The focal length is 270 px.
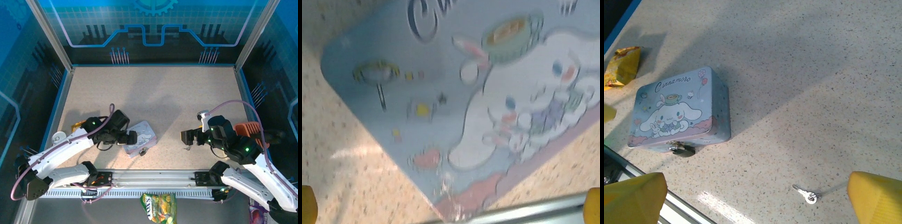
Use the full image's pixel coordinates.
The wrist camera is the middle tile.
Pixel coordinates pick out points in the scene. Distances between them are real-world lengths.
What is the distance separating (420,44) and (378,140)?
5.5cm

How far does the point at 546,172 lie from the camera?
265 millimetres

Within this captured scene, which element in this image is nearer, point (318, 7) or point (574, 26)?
point (574, 26)

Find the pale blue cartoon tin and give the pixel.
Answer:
(501,74)

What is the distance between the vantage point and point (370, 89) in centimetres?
13.6

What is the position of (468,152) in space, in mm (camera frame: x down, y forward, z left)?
(23, 156, -10)

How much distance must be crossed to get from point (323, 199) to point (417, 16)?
173 millimetres

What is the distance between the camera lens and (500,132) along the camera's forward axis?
0.519ft

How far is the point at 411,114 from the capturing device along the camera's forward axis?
14.4 centimetres

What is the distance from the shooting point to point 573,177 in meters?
0.28

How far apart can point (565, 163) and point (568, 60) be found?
143mm

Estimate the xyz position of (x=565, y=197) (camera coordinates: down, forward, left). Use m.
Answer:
(0.086, 0.278, -0.116)

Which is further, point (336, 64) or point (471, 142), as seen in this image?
point (471, 142)

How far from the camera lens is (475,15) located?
139 mm

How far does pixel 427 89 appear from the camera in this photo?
0.14 m

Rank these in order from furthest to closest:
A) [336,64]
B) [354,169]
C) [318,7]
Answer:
[354,169] > [318,7] > [336,64]

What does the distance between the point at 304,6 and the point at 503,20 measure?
0.460ft

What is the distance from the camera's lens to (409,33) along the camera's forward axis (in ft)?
0.44
